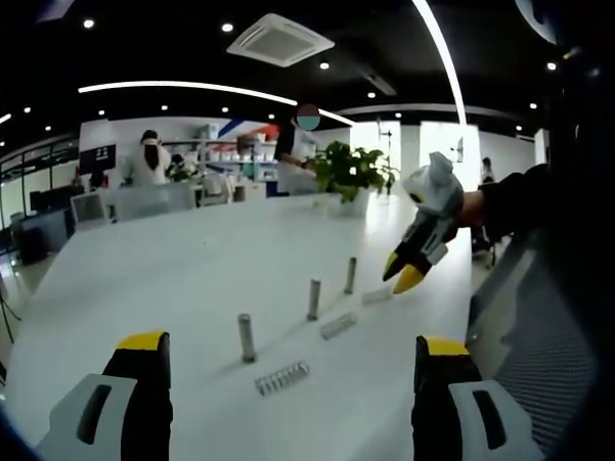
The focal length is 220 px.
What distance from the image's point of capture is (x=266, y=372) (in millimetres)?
175

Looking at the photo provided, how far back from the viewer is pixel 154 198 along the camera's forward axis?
3.207ft

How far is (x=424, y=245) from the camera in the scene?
0.912 feet

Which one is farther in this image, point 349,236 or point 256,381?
point 349,236

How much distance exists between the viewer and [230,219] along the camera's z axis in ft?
2.726

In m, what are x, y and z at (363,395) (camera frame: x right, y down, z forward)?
(0.053, 0.149, 0.149)

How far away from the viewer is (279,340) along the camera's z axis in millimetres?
223

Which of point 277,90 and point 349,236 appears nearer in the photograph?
point 349,236

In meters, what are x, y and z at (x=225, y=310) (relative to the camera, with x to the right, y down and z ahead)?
(-0.113, 0.111, 0.270)

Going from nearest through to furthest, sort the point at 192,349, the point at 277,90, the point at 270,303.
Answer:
the point at 192,349, the point at 270,303, the point at 277,90

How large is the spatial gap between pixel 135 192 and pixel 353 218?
3.744 feet

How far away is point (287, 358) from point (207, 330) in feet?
0.348

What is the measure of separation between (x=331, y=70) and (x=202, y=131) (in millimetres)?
3148

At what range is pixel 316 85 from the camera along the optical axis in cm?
365.9

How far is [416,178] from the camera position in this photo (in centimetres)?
26.4

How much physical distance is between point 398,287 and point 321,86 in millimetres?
4560

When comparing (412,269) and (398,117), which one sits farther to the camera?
(398,117)

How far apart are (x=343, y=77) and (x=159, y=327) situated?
4.337 meters

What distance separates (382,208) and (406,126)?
409.5cm

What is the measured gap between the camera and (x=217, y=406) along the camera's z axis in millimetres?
127

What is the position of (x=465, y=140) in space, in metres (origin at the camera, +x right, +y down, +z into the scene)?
(3.086, -1.760, 3.099)

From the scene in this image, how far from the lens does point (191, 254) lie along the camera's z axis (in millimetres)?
456

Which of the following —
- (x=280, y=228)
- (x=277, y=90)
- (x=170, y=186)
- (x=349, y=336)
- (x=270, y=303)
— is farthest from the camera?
(x=277, y=90)
